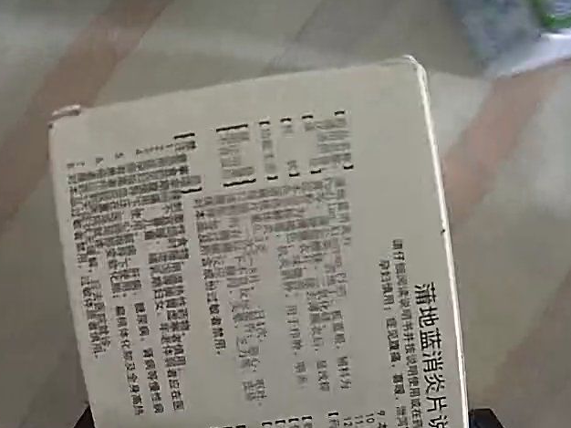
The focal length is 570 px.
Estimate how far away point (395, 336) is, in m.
0.089
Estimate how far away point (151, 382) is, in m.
0.088
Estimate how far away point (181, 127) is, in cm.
8.6
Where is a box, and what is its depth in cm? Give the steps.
Position in the image: (254, 239)
Endpoints: (90, 406), (461, 353)
Size in pixels = √((461 − 90)² + (406 − 353)²) = 375 px
Physical size ≈ 6.2 cm
Depth = focal length × physical size / size in pixels = 570 × 6.2 / 375 = 9.4 cm
